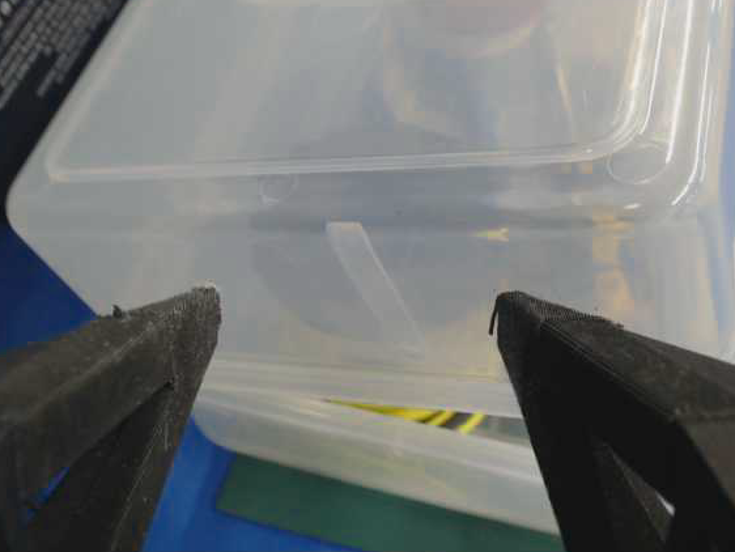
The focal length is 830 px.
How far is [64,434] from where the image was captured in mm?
98

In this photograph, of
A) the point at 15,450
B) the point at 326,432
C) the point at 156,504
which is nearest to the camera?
the point at 15,450

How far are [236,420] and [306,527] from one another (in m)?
0.056

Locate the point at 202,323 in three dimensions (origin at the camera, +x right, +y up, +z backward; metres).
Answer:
(-0.031, -0.009, -0.154)

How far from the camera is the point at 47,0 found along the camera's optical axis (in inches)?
12.69

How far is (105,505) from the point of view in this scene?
0.413 ft

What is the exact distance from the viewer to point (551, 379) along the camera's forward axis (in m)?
0.134

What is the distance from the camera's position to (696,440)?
9.0 cm

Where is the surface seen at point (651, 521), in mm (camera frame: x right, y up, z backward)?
(42, -36, -124)

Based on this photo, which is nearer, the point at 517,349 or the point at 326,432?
the point at 517,349

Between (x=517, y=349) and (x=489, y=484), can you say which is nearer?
(x=517, y=349)

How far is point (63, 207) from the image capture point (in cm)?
32.7

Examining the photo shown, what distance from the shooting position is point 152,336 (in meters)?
0.127

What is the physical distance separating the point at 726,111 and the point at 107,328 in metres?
0.277

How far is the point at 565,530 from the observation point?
12.9 cm

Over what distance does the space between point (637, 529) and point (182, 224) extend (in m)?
0.234

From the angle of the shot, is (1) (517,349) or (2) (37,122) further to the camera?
(2) (37,122)

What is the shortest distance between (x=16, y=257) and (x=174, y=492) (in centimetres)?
13.3

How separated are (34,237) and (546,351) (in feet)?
0.839

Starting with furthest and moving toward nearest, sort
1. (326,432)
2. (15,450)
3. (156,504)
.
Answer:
(326,432), (156,504), (15,450)

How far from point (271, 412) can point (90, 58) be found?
19.7cm

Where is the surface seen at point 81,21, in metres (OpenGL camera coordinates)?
(-0.121, 0.108, -0.348)

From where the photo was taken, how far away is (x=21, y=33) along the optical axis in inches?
12.30
